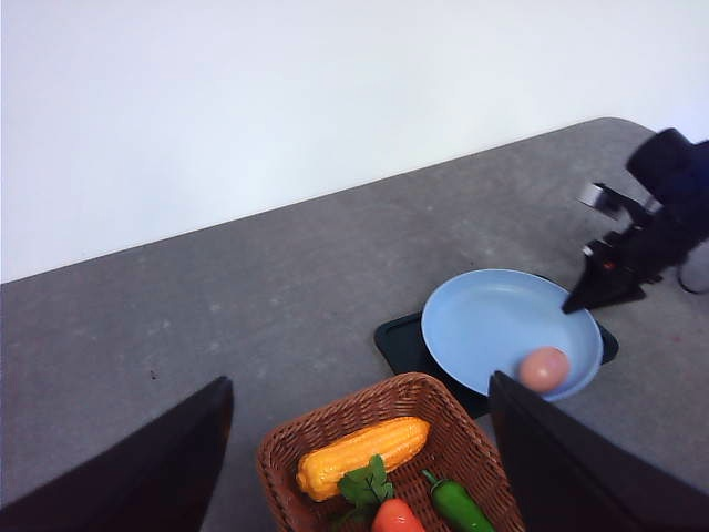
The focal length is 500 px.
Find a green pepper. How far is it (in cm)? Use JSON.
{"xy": [454, 503], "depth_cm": 43.9}
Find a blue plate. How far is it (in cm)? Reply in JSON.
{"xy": [489, 316], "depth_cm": 67.1}
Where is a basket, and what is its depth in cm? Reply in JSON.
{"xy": [459, 453], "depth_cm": 48.1}
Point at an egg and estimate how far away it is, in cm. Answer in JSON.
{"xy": [545, 368], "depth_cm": 56.2}
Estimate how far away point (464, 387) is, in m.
0.583
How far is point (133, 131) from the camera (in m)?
0.721
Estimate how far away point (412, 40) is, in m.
0.837
